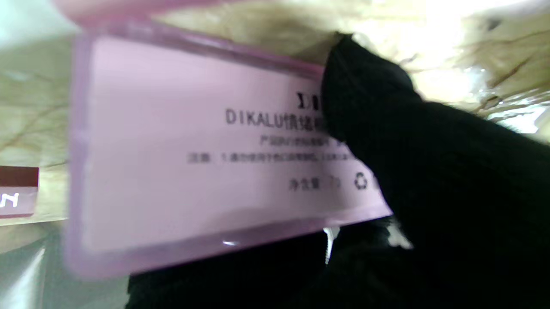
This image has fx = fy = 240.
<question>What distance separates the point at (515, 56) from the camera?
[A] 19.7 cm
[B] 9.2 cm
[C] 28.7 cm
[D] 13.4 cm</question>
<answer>[B]</answer>
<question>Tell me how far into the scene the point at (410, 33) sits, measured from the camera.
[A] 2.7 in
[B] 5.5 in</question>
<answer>[A]</answer>
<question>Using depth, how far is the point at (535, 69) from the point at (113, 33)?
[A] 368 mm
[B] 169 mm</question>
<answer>[B]</answer>
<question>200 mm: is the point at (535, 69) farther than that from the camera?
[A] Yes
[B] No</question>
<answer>[B]</answer>
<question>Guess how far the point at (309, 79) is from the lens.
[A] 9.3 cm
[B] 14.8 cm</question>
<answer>[A]</answer>
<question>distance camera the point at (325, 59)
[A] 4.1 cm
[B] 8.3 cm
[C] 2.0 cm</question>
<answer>[B]</answer>
